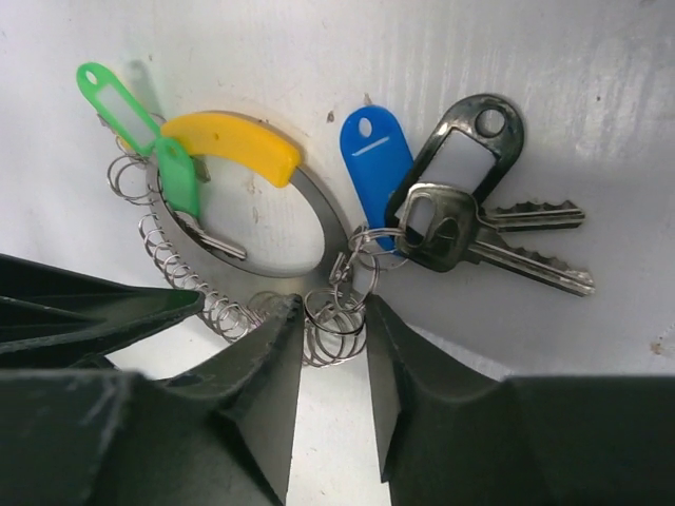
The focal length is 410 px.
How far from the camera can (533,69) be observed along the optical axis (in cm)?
9.7

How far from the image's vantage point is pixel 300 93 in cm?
14.3

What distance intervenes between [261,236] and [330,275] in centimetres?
4.1

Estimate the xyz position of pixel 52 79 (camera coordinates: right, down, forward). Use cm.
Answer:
(-18.9, -11.6, 26.7)

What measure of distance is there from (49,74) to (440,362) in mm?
312

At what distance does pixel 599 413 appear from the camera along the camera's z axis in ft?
0.106

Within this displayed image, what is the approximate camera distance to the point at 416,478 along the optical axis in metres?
0.066

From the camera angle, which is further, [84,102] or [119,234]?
[119,234]

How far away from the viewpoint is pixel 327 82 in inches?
5.28

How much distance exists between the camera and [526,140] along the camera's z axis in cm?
10.3

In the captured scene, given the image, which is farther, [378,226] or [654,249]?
[378,226]

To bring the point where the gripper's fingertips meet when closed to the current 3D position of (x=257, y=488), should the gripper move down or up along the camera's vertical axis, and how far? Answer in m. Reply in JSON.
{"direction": "down", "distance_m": 0.025}

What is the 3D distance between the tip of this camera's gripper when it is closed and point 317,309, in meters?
0.022

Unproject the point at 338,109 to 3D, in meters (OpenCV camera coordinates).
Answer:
(0.000, -0.048, 0.135)

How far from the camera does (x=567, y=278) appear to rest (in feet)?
0.346

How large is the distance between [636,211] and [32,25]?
13.41 inches

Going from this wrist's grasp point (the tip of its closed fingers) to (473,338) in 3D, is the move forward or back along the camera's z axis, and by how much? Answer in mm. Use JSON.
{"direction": "back", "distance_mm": 19}

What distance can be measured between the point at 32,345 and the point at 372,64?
0.420 ft

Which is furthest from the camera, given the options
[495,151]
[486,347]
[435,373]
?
[486,347]

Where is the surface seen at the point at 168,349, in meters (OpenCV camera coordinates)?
(-0.119, 0.065, 0.285)

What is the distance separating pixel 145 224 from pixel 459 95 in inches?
8.06

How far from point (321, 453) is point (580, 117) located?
184 mm

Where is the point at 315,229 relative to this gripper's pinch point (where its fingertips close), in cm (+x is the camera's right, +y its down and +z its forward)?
(-0.7, -2.8, 0.9)

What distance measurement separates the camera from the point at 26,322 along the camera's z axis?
0.436 feet

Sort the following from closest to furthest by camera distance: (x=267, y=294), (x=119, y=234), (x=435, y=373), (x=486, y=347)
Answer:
(x=435, y=373) < (x=486, y=347) < (x=267, y=294) < (x=119, y=234)

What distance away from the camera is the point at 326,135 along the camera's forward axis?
0.141 m

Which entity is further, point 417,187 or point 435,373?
point 417,187
